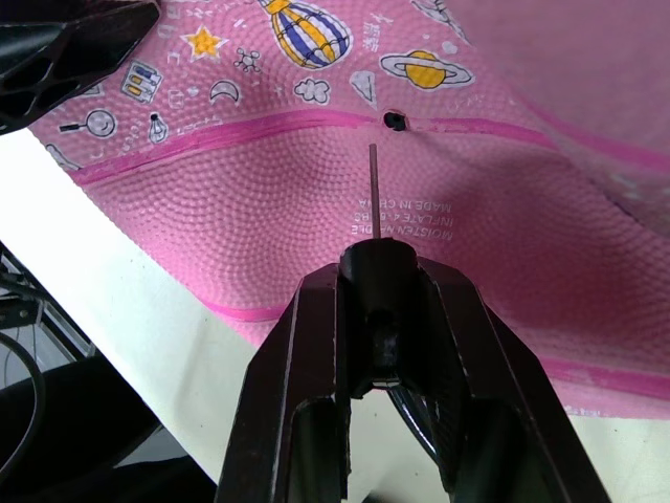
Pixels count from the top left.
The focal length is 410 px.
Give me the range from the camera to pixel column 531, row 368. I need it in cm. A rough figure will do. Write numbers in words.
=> Six centimetres
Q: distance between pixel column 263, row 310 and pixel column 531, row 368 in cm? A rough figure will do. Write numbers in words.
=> Eight centimetres
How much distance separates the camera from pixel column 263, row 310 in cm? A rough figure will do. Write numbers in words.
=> Twelve centimetres
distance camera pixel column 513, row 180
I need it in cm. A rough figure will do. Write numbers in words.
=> Eleven centimetres
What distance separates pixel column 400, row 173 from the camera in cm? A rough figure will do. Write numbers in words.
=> Twelve centimetres
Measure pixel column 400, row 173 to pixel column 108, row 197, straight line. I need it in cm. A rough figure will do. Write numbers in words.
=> Eight centimetres
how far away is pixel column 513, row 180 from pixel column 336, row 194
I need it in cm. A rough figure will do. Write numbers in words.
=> Five centimetres
